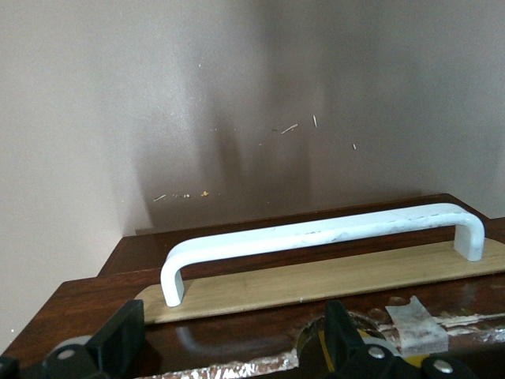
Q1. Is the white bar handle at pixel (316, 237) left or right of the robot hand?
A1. right

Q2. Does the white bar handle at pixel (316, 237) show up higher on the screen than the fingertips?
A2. yes

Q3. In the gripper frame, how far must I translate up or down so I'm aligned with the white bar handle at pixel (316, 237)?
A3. 3.9 cm up

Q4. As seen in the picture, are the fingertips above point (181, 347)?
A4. yes

